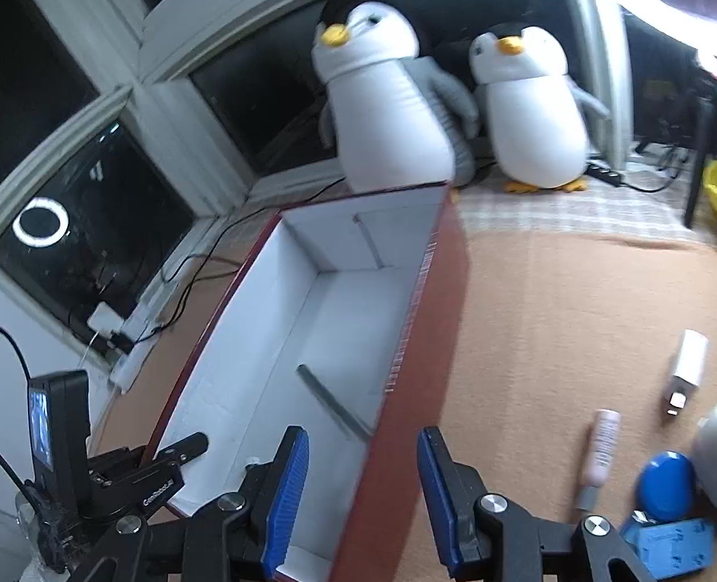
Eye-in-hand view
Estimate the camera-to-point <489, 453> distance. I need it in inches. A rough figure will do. 9 inches.
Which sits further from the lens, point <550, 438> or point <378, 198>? Point <378, 198>.
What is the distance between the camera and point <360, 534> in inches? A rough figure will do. 6 inches.
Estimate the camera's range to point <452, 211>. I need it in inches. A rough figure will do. 11 inches.
